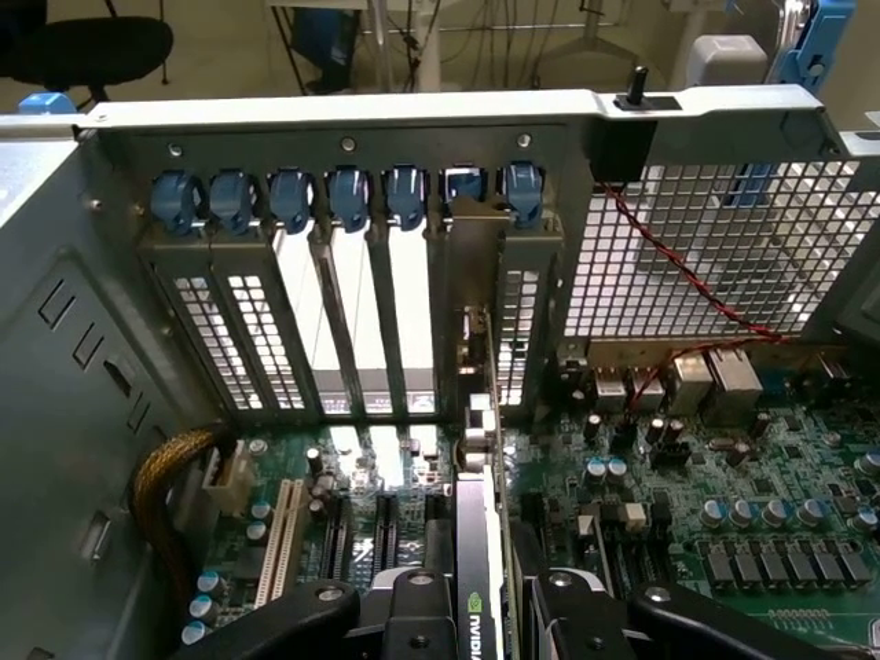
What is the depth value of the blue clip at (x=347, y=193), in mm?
183 mm
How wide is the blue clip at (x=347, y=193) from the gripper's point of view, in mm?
13 mm
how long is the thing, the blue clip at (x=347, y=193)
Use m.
0.022 m
